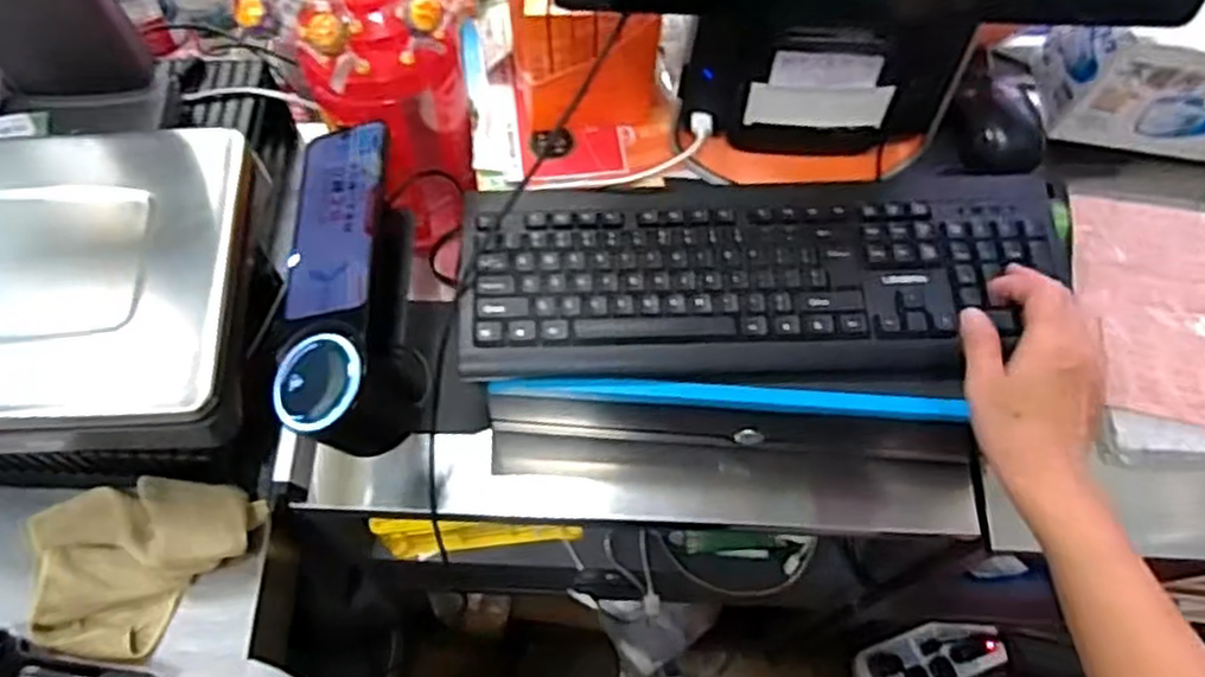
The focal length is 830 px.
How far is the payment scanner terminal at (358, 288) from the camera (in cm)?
61.7
